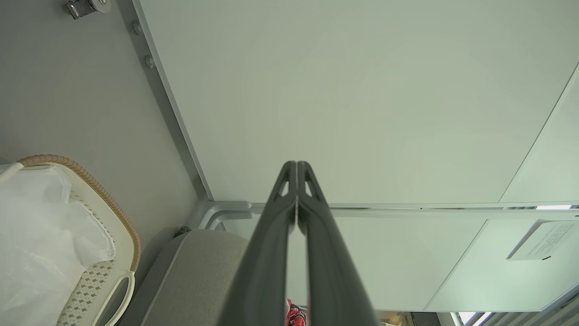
[request] What distance separates the spot at pixel (535, 153) from the spot at pixel (400, 254) (centimeters)?
[reply] Roughly 62.9 centimetres in a straight line.
[request] Along the viewing direction, how far away is the spot at pixel (400, 254) (centimeters)?
[reply] The camera is 99.0 centimetres from the spot at pixel (400, 254).
[request] So how far away from us is the spot at pixel (358, 194) in this picture (centimeters)?
[reply] 82.5 centimetres.
[request] What is the depth value of the spot at pixel (315, 139) (centimeters)?
[reply] 70.8 centimetres, roughly.
[request] Please report the distance between the lens and the spot at pixel (535, 153). (in centimeters)
[reply] Somewhere near 64.0 centimetres.
[request] Between the spot at pixel (122, 192) and the spot at pixel (419, 160), what's the distance (centimeters)?
[reply] Roughly 87.0 centimetres in a straight line.
[request] Which has the larger distance to the camera, the spot at pixel (419, 160) or the spot at pixel (122, 192)?
[reply] The farther one is the spot at pixel (419, 160).
[request] how far away is the spot at pixel (383, 78) from the camera in this shot
(in centimeters)
[reply] 57.7 centimetres or so.
